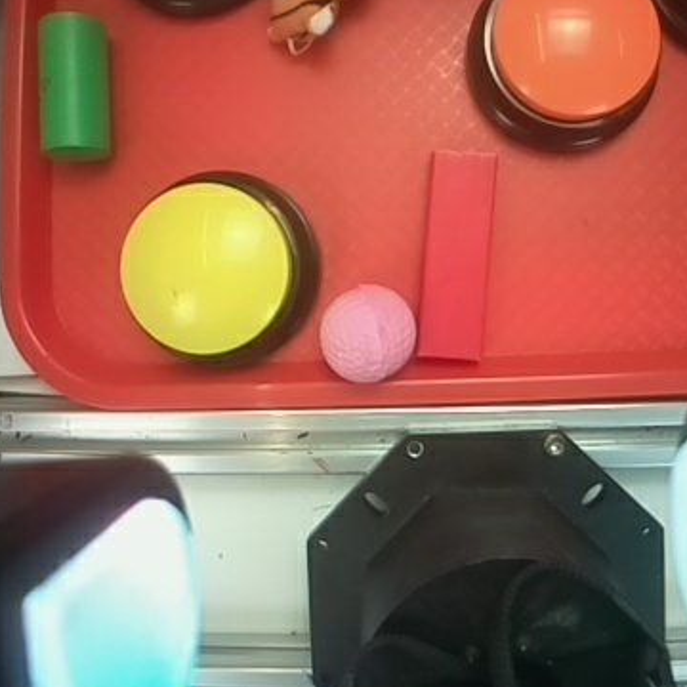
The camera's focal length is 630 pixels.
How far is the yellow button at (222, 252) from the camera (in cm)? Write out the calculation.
Physical size: about 6.9 cm
Endpoints: (145, 330), (266, 208)
Size in the image = sqrt((266 - 145)^2 + (330 - 208)^2) = 172 px
Distance from the camera = focal length * physical size / size in the image = 630 * 6.9 / 172 = 25.3 cm
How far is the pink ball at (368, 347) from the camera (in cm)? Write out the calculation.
Physical size: about 3.9 cm
Endpoints: (368, 285), (368, 382)
Size in the image = 382 - 285 = 97 px
Distance from the camera = focal length * physical size / size in the image = 630 * 3.9 / 97 = 25.3 cm
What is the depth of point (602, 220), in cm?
28.2
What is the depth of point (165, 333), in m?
0.25
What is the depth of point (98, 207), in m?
0.28
